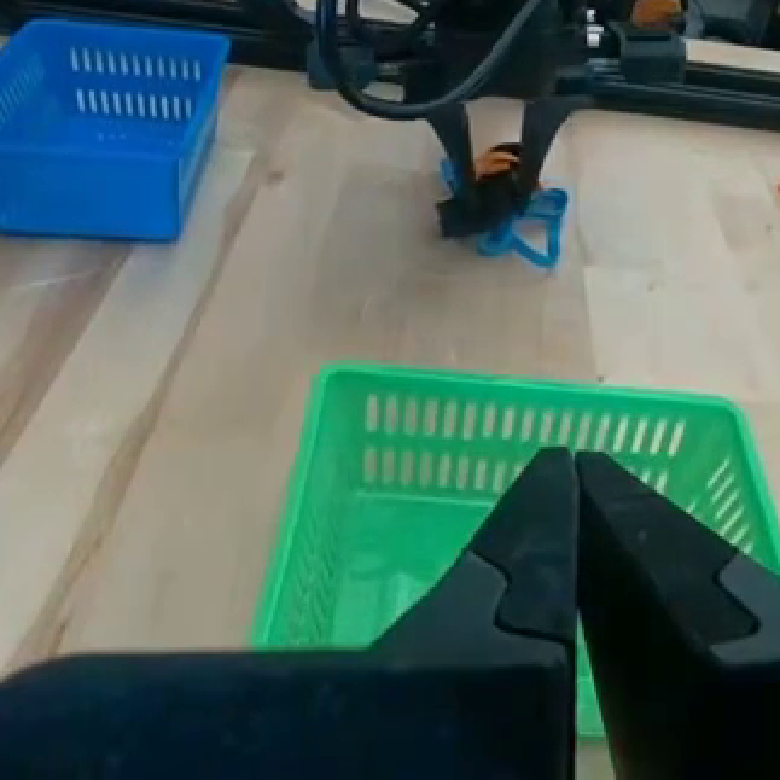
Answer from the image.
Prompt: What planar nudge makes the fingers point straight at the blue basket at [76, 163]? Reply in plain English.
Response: The in-plane displacement between the gripper axis and the blue basket at [76, 163] amounts to 8.0 inches to the left and 0.4 inches up.

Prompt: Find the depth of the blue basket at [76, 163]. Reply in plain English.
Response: The blue basket at [76, 163] appears at a camera distance of 14.0 inches.

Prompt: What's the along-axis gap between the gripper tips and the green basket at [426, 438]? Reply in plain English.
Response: Ignoring sideways offset, the green basket at [426, 438] is ahead of the fingertips along the gripper's pointing direction by 6.3 inches.

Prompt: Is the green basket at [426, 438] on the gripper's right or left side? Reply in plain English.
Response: With respect to the fingers, the green basket at [426, 438] is located on the left.

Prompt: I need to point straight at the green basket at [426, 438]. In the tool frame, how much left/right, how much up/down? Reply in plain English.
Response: In the tool frame, pointing the fingers straight at the green basket at [426, 438] calls for a shift of 1.5 inches to the left and 2.9 inches down.

